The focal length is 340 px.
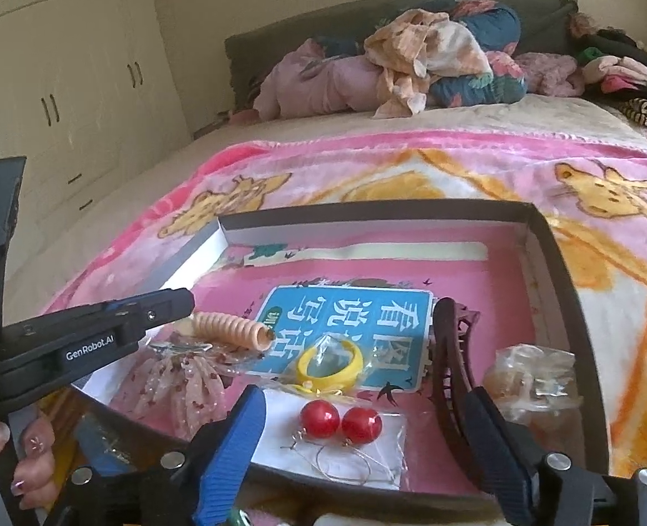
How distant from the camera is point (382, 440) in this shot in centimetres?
12.8

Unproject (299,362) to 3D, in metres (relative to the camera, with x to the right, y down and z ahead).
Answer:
(-0.014, 0.054, 0.180)

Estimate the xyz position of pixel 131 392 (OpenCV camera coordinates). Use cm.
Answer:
(-12.4, 7.6, 17.9)

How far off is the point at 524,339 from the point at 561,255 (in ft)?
0.187

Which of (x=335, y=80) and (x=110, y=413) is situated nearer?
(x=110, y=413)

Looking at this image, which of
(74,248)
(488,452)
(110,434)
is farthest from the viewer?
(74,248)

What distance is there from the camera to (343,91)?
3.609 feet

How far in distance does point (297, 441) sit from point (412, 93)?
102.7 centimetres

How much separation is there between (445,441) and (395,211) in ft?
0.638

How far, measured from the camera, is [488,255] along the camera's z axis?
9.60 inches

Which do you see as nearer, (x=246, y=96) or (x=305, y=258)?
(x=305, y=258)

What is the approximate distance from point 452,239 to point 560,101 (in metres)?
1.150

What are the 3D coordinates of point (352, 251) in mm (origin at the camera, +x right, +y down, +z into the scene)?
(24, -10, 290)

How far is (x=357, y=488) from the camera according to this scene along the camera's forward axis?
9.3 cm

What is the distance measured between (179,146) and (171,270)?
2759 mm

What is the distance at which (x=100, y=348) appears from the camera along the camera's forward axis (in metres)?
0.117

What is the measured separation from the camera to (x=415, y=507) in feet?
0.289

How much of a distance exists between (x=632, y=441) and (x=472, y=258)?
17.8 centimetres

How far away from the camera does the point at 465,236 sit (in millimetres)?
262

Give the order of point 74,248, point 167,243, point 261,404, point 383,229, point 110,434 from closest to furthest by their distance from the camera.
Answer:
point 261,404, point 110,434, point 383,229, point 167,243, point 74,248

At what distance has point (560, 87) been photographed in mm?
1047

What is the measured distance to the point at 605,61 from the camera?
84.4 cm

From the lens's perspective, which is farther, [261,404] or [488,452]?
[261,404]
